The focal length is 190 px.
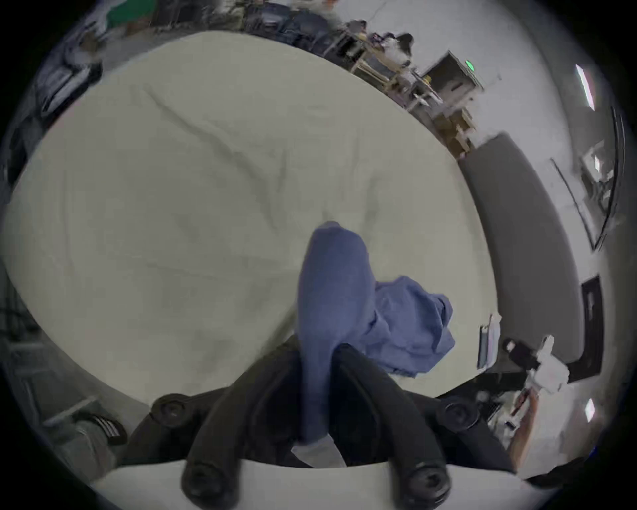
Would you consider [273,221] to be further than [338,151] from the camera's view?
No

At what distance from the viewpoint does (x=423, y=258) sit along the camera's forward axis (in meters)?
0.402

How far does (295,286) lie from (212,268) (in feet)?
0.378

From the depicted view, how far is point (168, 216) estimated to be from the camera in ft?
0.680

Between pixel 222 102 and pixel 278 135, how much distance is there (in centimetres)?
18.4

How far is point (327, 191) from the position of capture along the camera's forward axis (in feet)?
1.103

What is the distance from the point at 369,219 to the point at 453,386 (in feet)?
1.619

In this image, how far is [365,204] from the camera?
0.370 meters

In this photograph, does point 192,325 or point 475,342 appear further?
point 475,342

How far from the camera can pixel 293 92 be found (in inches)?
16.89

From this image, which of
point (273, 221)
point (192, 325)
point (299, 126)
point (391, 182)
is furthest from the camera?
point (391, 182)

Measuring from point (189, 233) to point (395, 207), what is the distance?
41.9 cm

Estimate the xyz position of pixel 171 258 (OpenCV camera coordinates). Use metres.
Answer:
(-0.192, 0.004, 0.197)

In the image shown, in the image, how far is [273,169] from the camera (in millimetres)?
302

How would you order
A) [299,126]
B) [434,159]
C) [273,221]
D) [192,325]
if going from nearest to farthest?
[192,325] < [273,221] < [299,126] < [434,159]

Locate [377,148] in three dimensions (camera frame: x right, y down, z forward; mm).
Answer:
(174, -318, 485)

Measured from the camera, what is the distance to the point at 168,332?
17.0 centimetres

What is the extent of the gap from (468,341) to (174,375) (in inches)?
26.99

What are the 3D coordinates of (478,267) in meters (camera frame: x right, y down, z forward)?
(0.640, 0.047, 0.580)

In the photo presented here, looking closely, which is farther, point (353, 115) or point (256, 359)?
point (353, 115)

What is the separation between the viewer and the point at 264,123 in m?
0.332

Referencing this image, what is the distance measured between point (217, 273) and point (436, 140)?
1430 mm

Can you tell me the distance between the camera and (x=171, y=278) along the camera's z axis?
0.191m
